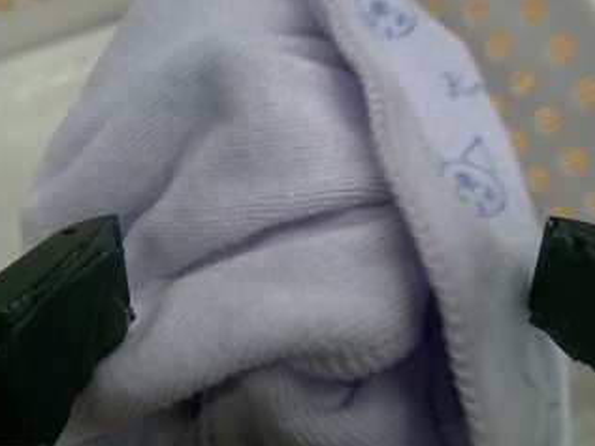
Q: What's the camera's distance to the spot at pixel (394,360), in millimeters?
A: 73mm.
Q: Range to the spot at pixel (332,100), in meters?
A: 0.089m.
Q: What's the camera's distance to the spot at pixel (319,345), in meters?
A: 0.070m.
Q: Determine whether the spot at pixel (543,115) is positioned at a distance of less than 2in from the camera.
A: Nope.
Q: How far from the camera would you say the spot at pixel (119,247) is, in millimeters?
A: 83mm.
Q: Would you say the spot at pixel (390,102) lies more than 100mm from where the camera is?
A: Nope.
